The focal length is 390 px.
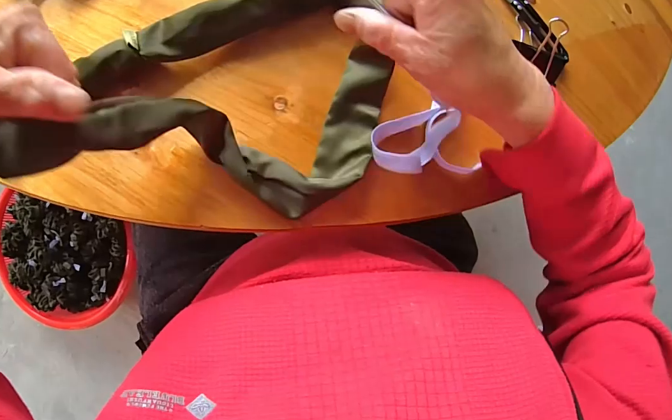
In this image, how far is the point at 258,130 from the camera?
25.7 centimetres

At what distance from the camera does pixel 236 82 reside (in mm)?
255

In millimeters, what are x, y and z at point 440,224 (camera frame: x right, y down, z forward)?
(143, 20, 519)

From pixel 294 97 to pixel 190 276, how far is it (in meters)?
0.269

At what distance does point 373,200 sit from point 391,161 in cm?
3.4

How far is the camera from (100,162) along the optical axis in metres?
0.239

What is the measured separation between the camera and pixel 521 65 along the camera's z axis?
0.609 feet

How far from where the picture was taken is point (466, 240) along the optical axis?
534 millimetres

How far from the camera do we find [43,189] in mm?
231

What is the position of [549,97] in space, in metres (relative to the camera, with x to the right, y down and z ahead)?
(0.126, -0.061, 0.195)

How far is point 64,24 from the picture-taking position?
0.230 meters

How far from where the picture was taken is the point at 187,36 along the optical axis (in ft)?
0.747

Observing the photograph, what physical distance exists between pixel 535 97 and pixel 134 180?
0.258 meters

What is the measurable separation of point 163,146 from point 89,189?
2.56 inches

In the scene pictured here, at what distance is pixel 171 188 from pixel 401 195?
0.517ft

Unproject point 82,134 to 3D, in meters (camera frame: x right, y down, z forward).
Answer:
(-0.122, -0.037, 0.160)

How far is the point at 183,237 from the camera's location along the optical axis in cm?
44.3
